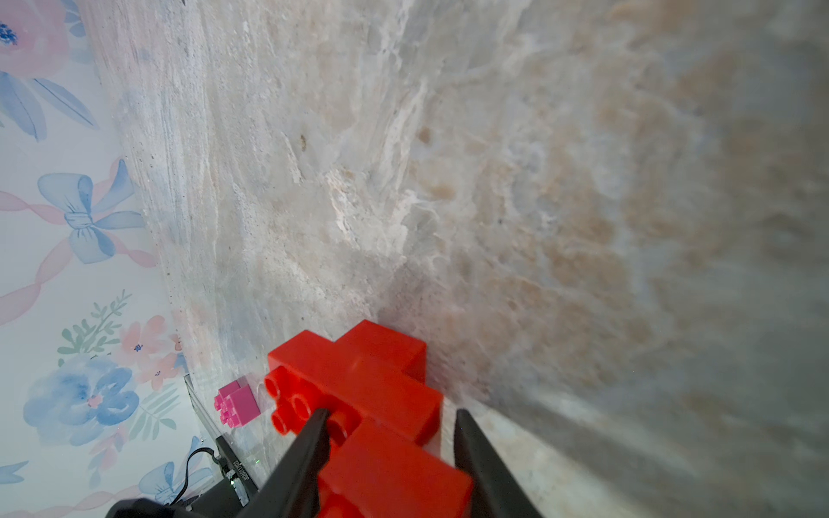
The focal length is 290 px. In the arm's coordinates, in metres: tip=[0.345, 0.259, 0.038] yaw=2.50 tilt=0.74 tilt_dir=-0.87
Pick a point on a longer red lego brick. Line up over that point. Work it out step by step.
Longer red lego brick: at (381, 479)
Going straight down, the gripper lands at: (442, 382)
Gap right in the picture ≈ 0.016 m (as if seen from straight overhead; perspective puts the point's pixel left of the landing spot)
Gap up in the picture ≈ 0.014 m (as if seen from straight overhead; perspective puts the point's pixel below the landing spot)
Picture right, in the arm's axes = (cos(yaw), sin(yaw)) = (cos(2.50), sin(2.50)) = (-0.801, 0.598)
Picture up, in the arm's axes = (-sin(yaw), cos(yaw)) = (-0.598, -0.801)
Move = gap right × picture right + gap up × picture up = 0.016 × (-0.801, 0.598) + 0.014 × (-0.598, -0.801) = (-0.021, -0.002) m
New position = tip + move = (0.345, 0.259) + (-0.021, -0.002) = (0.324, 0.257) m
Distance to move = √((-0.021)² + (-0.002)²) = 0.021 m
Already lined up (within 0.02 m)? 0.021 ≥ 0.02, so no
